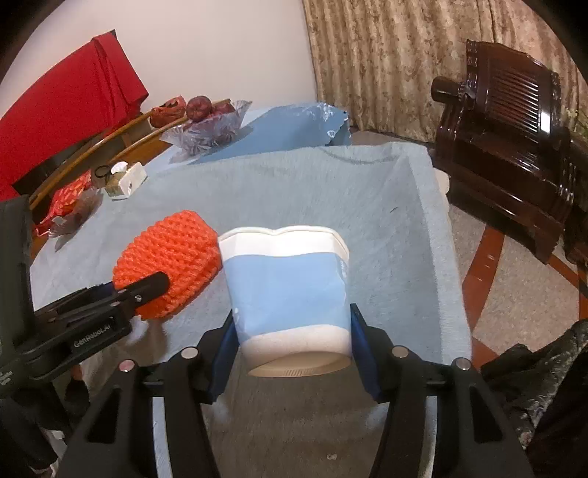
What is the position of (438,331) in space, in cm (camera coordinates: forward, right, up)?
(10.2, 8.1, -4.5)

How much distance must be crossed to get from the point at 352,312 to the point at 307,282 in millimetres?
28

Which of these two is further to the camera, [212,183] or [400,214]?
[212,183]

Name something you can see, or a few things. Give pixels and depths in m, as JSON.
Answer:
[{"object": "blue-and-white paper cup", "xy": [287, 294], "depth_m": 0.099}]

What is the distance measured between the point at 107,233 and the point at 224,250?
0.401m

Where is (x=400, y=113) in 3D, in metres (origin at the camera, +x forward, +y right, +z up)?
(1.540, 0.921, 1.191)

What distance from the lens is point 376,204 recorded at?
0.210 m

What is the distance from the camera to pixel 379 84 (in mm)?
1471

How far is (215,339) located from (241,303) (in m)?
0.020

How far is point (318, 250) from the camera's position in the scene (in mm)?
116

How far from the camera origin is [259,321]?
0.091 meters

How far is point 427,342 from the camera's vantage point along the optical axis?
103 mm

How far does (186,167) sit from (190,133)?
0.341ft

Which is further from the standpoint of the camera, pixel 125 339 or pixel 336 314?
pixel 125 339

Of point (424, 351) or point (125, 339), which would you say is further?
point (125, 339)

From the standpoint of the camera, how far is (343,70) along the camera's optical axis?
159.7 centimetres

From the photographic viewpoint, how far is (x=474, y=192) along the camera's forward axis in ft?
2.557

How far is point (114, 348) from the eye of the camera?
153mm
